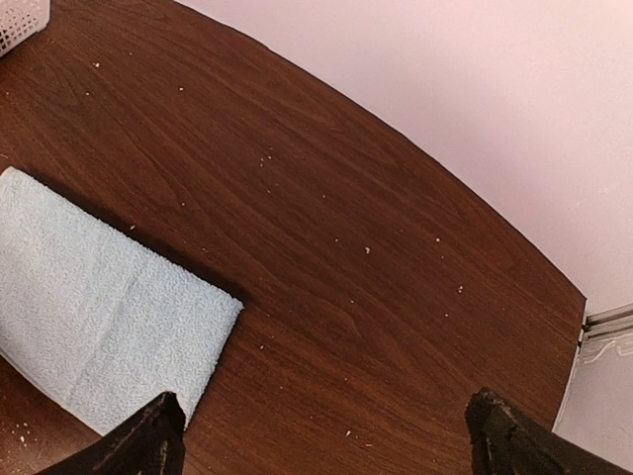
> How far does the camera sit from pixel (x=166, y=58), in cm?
35.9 cm.
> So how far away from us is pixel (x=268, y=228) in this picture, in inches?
About 12.1 in from the camera.
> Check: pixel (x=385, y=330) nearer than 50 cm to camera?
Yes.
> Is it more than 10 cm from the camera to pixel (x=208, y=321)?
Yes.
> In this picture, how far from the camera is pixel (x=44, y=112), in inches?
11.4 in or so.
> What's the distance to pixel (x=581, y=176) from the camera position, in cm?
It's 28.1 cm away.
